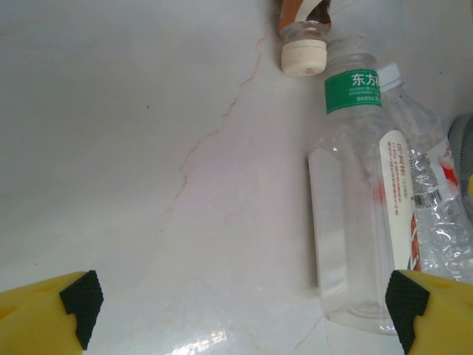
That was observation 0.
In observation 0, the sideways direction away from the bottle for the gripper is left.
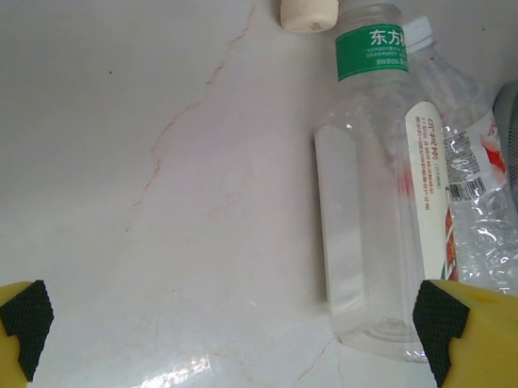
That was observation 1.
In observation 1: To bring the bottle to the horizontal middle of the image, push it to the left.
